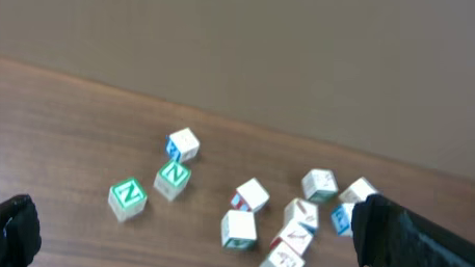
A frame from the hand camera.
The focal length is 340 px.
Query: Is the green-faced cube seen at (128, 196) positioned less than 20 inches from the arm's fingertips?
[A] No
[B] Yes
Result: B
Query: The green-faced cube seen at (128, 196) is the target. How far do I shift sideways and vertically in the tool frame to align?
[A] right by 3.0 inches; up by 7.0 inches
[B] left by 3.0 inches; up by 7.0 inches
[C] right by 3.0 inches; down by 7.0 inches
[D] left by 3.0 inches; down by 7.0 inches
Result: D
